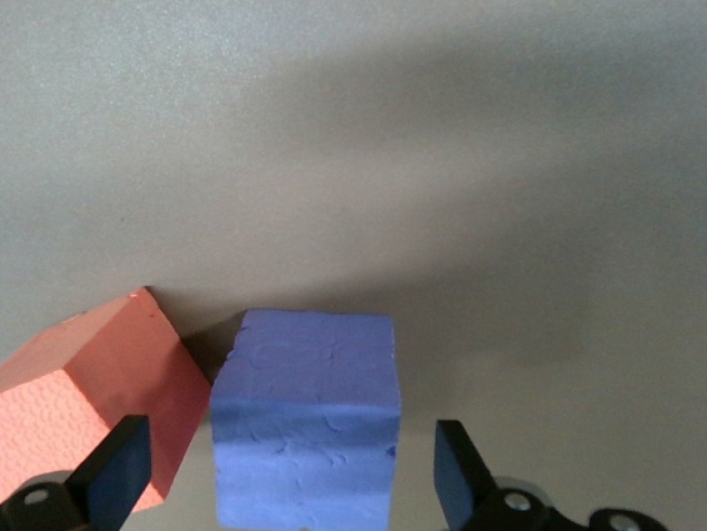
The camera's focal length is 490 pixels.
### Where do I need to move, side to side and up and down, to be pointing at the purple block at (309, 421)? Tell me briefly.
Approximately 0.6 cm right and 1.3 cm up.

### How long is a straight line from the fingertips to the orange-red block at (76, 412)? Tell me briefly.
My estimate: 7.0 cm.

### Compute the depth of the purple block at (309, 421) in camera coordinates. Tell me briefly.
About 15.2 cm from the camera.

